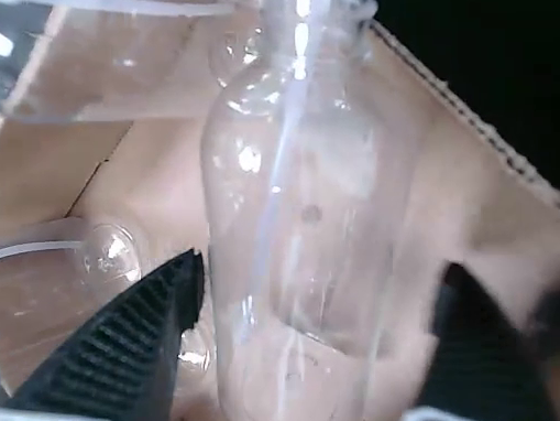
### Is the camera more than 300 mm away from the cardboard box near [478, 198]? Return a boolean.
False

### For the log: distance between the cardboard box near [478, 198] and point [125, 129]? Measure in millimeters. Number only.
124

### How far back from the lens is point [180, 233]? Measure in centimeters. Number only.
18.6

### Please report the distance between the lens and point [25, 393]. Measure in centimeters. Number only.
8.3

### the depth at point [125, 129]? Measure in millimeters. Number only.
186

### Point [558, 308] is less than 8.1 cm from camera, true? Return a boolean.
False

